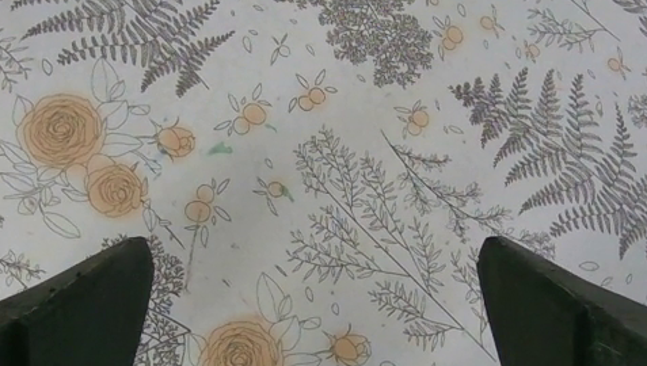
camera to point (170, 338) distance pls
Maybe 28.4 cm.
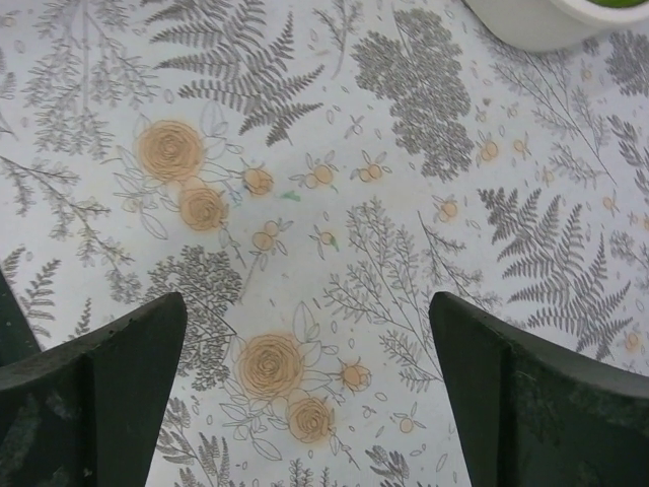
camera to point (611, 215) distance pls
Maybe 35.1 cm.
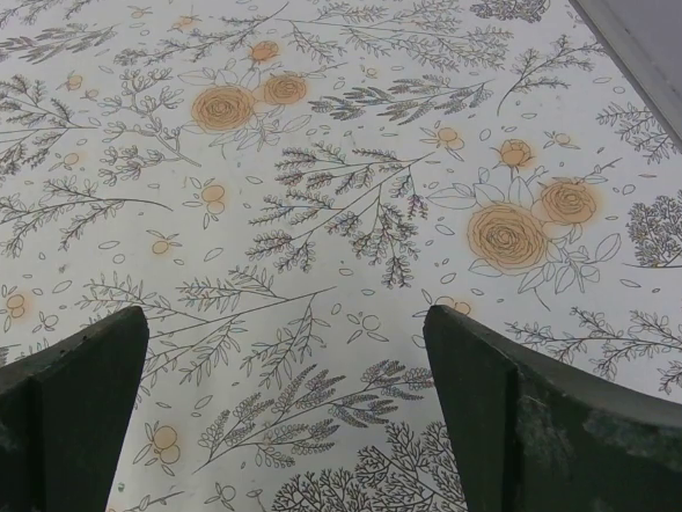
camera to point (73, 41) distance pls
Maybe 33.6 cm.
